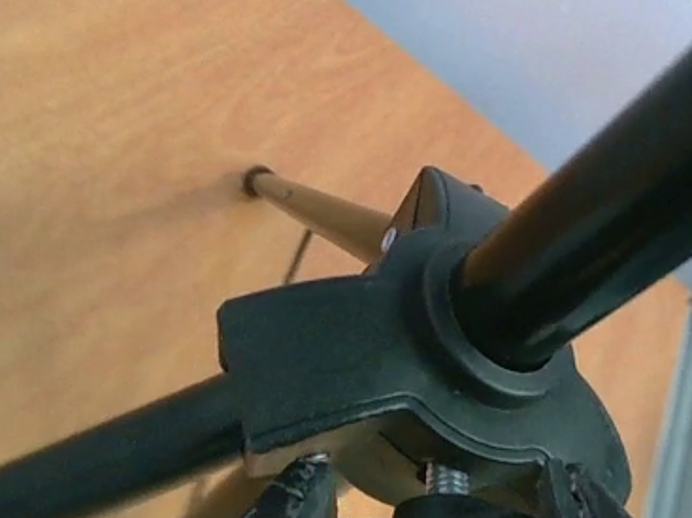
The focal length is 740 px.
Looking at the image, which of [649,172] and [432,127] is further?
[432,127]

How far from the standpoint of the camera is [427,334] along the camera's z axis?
0.10 metres

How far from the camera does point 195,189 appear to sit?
1.360 ft

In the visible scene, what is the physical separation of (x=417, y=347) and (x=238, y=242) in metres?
0.31

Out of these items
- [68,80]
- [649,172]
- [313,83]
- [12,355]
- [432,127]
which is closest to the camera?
[649,172]

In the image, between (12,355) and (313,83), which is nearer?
(12,355)

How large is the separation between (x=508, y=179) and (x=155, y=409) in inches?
18.75

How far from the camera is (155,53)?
1.511 ft

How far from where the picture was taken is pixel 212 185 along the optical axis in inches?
16.60

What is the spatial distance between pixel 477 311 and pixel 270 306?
28mm

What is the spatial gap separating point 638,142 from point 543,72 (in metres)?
0.55

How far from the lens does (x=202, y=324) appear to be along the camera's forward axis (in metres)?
0.37

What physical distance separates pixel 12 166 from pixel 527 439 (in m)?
0.34

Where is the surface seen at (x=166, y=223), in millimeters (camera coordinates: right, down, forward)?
(-91, -19, 394)

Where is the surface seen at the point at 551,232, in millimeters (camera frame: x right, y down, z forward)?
(25, -3, 89)

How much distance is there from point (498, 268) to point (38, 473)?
7.0 centimetres

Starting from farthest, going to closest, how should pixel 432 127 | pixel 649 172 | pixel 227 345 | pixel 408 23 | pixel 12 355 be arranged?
pixel 408 23 > pixel 432 127 > pixel 12 355 > pixel 227 345 > pixel 649 172

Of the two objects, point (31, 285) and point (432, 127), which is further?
point (432, 127)

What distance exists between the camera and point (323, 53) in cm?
53.8

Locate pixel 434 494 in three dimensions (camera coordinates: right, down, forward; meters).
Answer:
(0.012, 0.031, 0.096)

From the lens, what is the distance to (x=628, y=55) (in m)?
0.55

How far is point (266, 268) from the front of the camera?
405 mm

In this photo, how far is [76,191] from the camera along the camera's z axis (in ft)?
1.25
